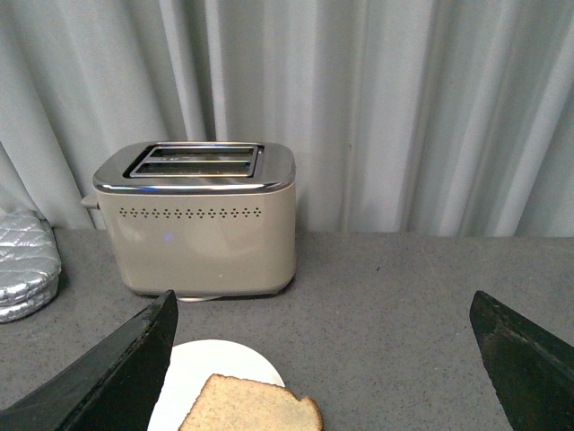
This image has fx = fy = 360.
If the image were mistakenly rotated a full 360 degrees, which side of centre would the toaster land on, right or left?
A) right
B) left
Answer: B)
Suppose two grippers wait at opposite side edges of the image. Which one, left or right, has the shorter reach to the toaster?
A) left
B) right
Answer: A)
